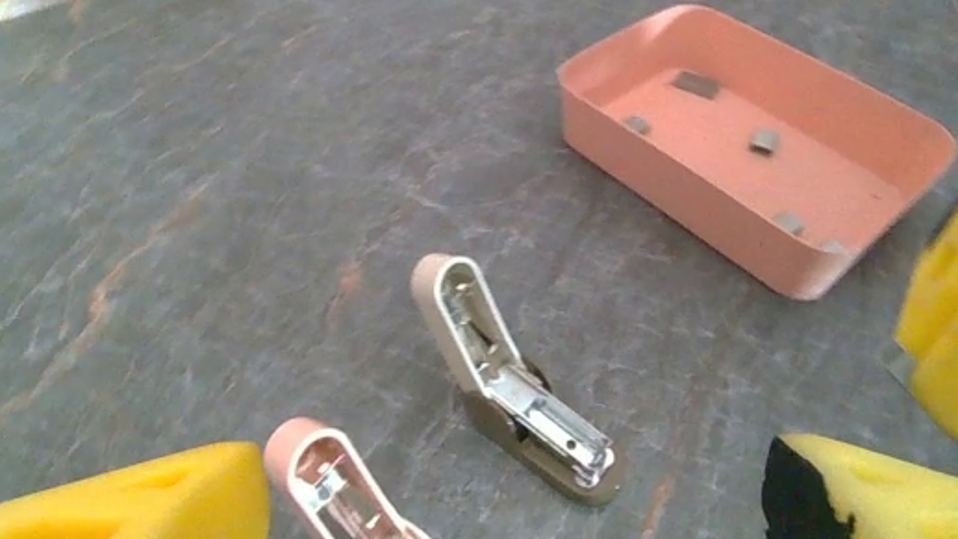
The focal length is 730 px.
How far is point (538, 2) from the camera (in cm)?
53.4
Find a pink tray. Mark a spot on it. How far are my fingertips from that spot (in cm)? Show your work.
Where the fingertips would meet: at (513, 475), depth ≈ 9.4 cm
Pink tray: at (647, 115), depth ≈ 44.1 cm
Forward = object depth - fingertip depth = 44.1 - 9.4 = 34.7 cm
Right of the fingertips ≈ 8.5 cm
Down from the fingertips ≈ -8.9 cm
Straight-line distance = √(forward² + right² + down²) = √(34.7² + 8.5² + (-8.9)²) = 36.8 cm
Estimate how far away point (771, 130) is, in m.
0.426
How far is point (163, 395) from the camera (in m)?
0.299
